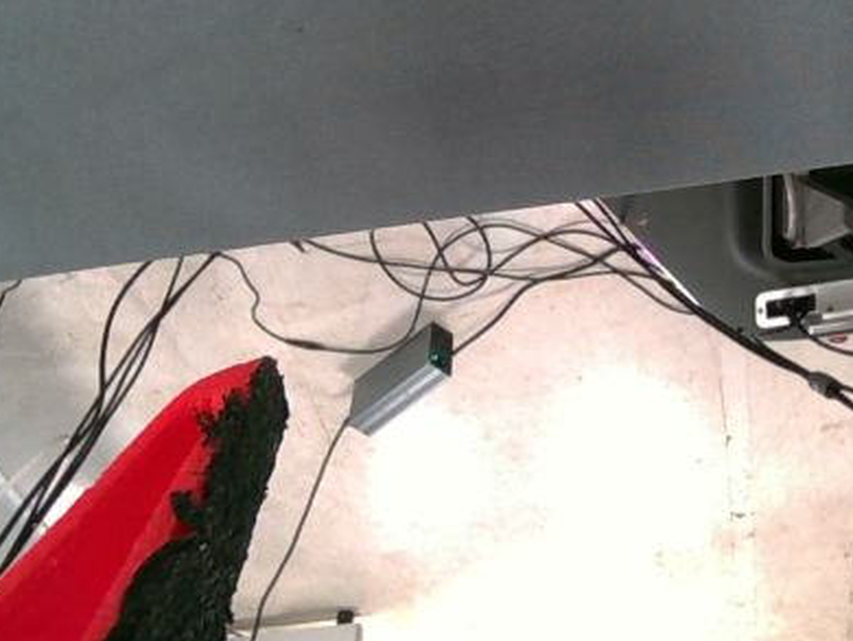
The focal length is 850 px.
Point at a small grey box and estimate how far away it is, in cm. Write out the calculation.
Position in the image: (421, 366)
Opposite edges: (351, 415), (451, 342)
Span in pixels = sqrt((451 - 351)^2 + (415 - 342)^2) = 124 px
Real span: about 21.7 cm
Depth = focal length * real span / span in pixels = 850 * 21.7 / 124 = 148.8 cm
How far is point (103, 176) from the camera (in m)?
0.222
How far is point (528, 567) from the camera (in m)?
1.943
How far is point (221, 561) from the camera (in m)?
0.081
